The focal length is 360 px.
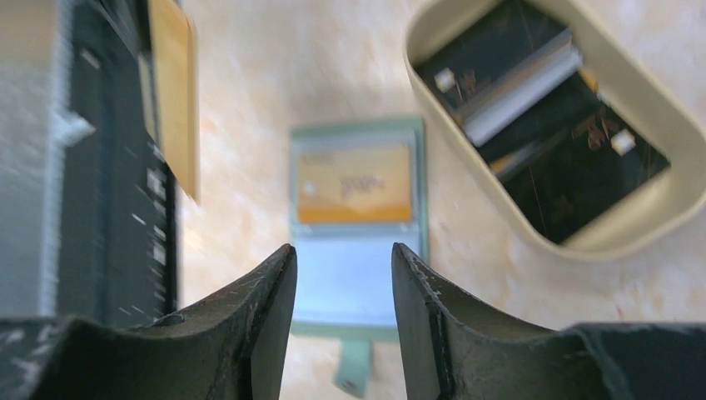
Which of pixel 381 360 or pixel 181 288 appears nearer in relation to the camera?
pixel 381 360

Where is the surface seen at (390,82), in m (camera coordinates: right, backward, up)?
(0.029, -0.275, 0.092)

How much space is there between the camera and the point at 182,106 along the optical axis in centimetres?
15.8

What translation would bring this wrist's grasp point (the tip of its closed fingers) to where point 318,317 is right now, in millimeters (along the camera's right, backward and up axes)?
(-21, -109, -62)

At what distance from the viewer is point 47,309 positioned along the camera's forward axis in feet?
1.054

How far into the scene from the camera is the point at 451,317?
0.077 m

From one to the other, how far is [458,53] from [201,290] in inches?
10.39

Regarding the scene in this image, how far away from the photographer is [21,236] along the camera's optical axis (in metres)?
0.338

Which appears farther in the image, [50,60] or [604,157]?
[50,60]

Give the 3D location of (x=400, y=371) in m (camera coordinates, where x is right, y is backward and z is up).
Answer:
(0.032, -0.248, -0.117)

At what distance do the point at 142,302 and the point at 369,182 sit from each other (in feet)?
0.720

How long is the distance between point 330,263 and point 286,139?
0.106 m

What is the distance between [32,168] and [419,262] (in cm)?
40.6

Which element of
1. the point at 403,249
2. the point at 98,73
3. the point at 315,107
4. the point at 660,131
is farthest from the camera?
the point at 98,73

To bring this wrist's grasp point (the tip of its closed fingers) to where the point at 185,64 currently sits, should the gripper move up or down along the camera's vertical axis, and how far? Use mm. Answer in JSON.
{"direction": "up", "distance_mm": 77}

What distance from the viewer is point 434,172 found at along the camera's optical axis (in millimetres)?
259

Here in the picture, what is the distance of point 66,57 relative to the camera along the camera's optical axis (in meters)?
0.352

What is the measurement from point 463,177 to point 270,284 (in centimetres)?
18.7

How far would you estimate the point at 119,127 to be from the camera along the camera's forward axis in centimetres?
33.0

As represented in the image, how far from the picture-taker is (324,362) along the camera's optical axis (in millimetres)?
262

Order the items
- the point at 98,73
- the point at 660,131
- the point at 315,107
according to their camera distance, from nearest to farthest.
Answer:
the point at 660,131 → the point at 315,107 → the point at 98,73

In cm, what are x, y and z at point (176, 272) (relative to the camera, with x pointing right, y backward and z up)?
(-14.9, -30.1, -5.9)

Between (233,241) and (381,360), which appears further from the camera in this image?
(233,241)

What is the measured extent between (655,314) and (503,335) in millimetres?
224

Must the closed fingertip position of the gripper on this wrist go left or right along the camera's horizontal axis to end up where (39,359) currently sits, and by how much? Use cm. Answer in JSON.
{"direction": "left", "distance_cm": 2.3}

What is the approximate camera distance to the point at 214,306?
84 mm

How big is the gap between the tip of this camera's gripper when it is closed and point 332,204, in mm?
117
